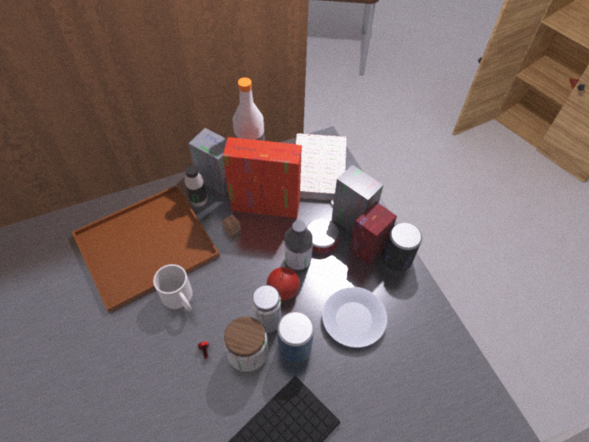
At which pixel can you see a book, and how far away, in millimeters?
[321, 165], 1334 millimeters

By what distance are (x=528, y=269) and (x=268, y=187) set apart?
1400mm

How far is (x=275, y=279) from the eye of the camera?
1.09 meters

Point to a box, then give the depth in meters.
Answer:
(210, 159), 1.212 meters

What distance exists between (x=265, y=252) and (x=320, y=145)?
0.36 meters

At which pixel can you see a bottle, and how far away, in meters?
[298, 247], 1.090 meters

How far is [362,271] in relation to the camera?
3.885 ft

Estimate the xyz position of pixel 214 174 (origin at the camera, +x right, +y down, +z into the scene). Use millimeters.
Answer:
(-204, -118, 1257)

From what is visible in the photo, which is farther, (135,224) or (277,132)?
(277,132)

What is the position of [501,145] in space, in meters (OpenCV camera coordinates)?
(1.043, -0.379, 2.461)

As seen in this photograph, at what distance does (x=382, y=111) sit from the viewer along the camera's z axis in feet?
8.49

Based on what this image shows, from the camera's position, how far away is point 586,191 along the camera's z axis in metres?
2.30

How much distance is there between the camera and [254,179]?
3.811 ft

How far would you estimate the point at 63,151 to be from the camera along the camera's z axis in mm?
1421

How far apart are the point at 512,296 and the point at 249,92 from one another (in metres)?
1.44

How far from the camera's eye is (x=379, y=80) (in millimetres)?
2726

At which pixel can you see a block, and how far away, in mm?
(231, 225), 1217 mm

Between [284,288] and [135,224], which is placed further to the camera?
[135,224]

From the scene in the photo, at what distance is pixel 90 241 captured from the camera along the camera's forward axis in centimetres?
122.1

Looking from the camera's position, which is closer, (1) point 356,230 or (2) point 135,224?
(1) point 356,230

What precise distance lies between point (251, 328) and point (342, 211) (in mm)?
385
